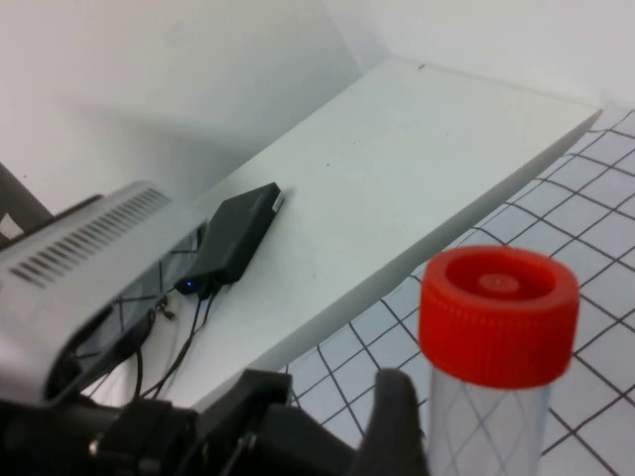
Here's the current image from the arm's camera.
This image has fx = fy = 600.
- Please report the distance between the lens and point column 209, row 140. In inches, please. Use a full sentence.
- From the viewpoint of this photo, point column 209, row 140 is 50.7 in away.
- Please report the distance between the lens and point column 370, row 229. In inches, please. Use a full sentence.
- From the viewpoint of this photo, point column 370, row 229 is 28.3 in away.
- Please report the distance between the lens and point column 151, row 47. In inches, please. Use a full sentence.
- From the viewpoint of this photo, point column 151, row 47 is 46.1 in away.
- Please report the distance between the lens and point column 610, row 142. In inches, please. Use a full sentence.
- From the viewpoint of this photo, point column 610, row 142 is 22.4 in away.
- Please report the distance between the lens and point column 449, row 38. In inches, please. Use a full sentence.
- From the viewpoint of this photo, point column 449, row 38 is 33.3 in away.
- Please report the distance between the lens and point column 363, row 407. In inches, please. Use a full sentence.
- From the viewpoint of this photo, point column 363, row 407 is 19.3 in away.
